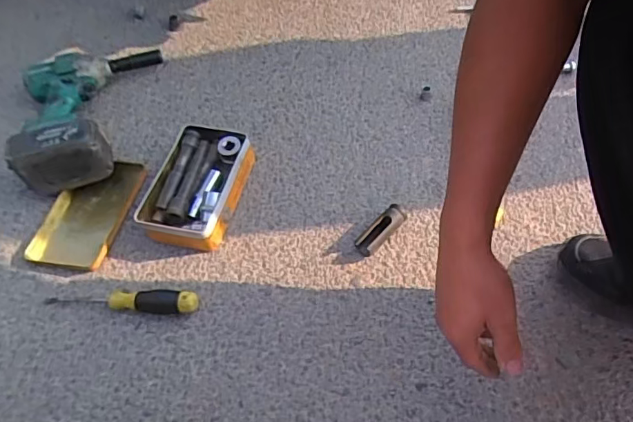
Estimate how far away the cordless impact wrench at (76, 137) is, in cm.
75.1
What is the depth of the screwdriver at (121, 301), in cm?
62.4
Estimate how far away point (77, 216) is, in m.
0.691
